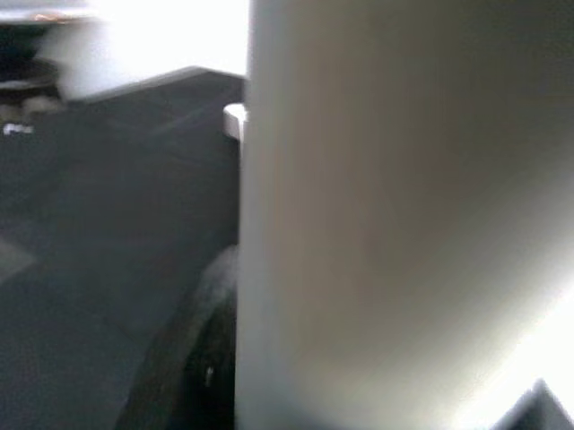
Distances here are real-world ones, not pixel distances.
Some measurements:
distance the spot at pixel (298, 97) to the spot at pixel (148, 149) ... 15.9 inches
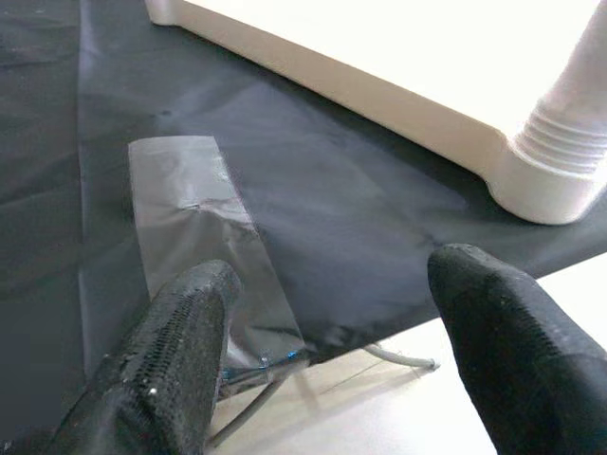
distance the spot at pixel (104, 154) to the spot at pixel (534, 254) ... 9.2 inches
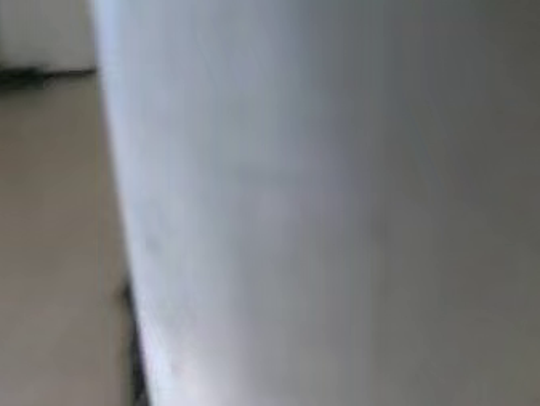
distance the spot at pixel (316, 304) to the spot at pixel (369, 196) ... 0.4 inches
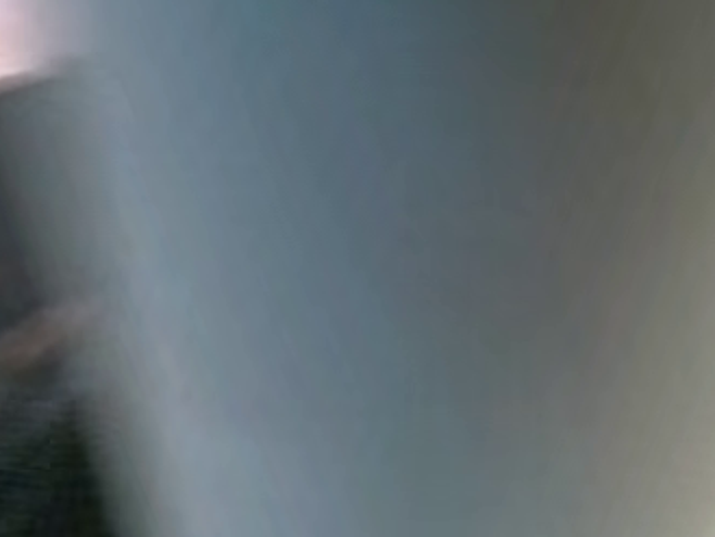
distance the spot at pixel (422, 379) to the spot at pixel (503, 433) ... 0.3 inches
